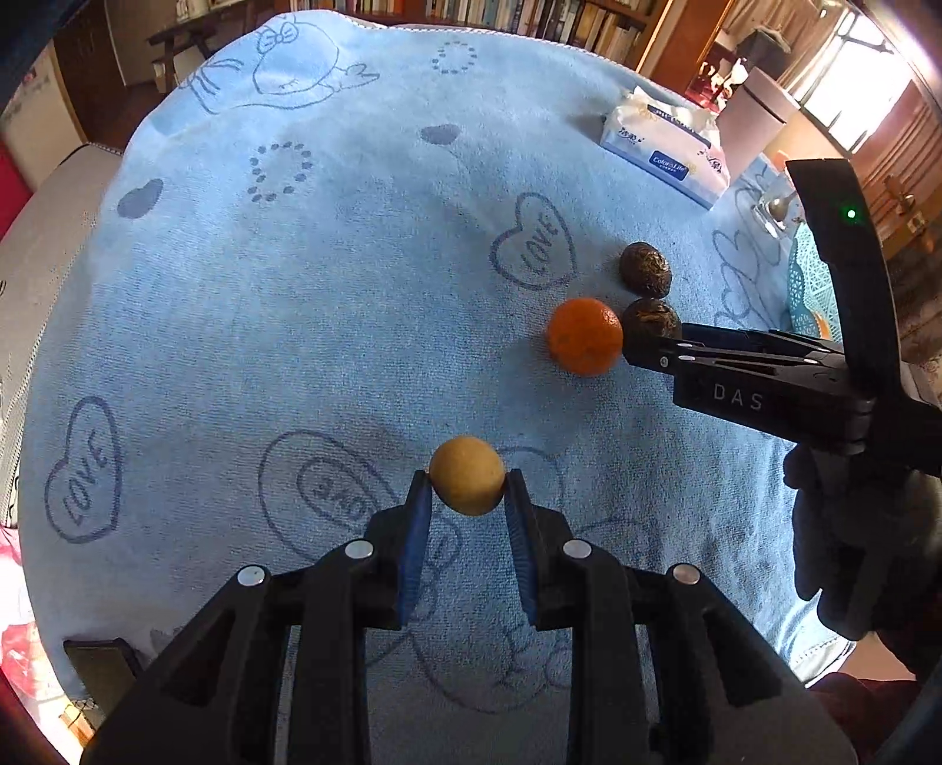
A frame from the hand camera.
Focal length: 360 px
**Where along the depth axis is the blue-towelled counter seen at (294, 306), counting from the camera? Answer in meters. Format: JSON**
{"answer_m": 0.175}

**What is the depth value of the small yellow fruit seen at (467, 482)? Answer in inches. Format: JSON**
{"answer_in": 4.3}

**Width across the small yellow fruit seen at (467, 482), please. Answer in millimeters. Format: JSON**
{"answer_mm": 27}

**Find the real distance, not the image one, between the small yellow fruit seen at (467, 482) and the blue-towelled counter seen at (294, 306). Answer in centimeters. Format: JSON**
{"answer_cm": 13.5}

